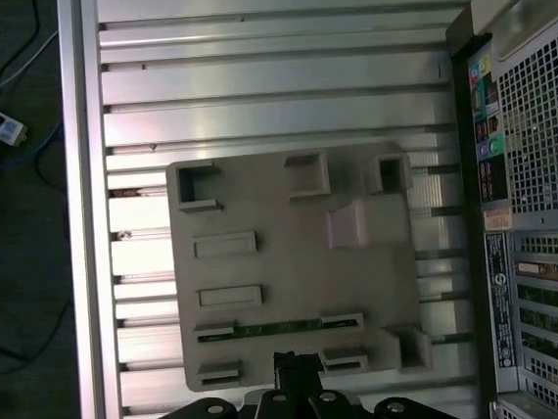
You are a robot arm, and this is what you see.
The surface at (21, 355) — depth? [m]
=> Maybe 1.133 m.
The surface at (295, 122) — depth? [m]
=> Maybe 0.366 m.
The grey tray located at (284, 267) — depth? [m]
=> Maybe 0.347 m.
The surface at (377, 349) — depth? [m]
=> Maybe 0.346 m.
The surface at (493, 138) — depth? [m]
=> Maybe 0.325 m.
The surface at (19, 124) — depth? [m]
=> Maybe 1.159 m.
